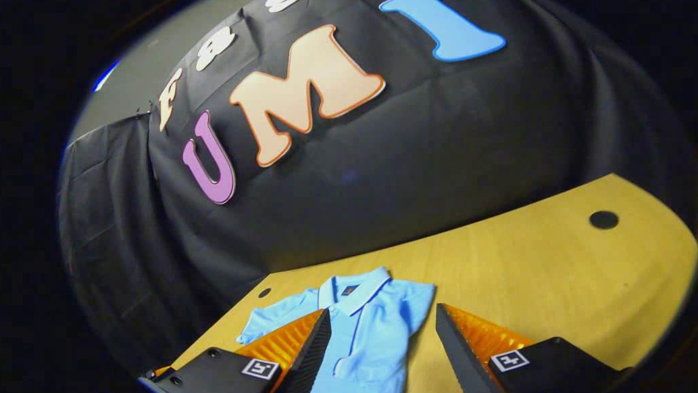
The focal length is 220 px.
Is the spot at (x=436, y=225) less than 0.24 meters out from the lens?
No
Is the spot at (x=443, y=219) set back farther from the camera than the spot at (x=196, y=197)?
No
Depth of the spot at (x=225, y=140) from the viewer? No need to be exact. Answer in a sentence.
Its depth is about 0.53 meters.
